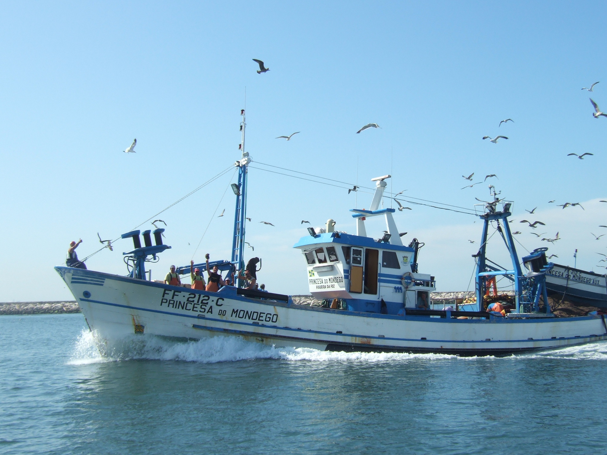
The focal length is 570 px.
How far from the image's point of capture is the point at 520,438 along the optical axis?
10098mm

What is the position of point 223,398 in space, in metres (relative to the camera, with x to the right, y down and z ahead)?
(-1.86, 4.00, 13.57)

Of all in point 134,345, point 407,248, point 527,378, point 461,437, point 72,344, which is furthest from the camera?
point 72,344

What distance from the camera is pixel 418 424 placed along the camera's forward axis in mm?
11108

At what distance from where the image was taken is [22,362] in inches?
991

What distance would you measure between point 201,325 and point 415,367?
23.7ft

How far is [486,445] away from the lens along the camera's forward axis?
9694 mm

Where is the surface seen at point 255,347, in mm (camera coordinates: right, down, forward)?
(-1641, 4115, 19885)

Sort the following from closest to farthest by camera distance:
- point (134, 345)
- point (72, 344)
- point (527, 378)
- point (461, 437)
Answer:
point (461, 437) → point (527, 378) → point (134, 345) → point (72, 344)

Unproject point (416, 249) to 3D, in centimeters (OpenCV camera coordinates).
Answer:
(475, 92, 2385)

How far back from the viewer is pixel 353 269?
21.7 metres

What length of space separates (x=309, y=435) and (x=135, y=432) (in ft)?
11.0

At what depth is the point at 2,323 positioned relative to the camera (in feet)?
234

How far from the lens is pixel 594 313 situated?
27.1 m

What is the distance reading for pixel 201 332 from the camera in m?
19.6

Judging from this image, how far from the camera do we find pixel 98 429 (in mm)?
11526

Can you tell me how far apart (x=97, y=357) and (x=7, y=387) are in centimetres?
515

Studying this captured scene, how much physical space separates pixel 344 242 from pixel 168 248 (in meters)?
6.39

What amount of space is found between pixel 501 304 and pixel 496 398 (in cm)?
1254

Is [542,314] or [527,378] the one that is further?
[542,314]

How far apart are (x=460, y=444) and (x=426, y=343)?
1233cm

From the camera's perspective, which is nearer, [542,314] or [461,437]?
[461,437]
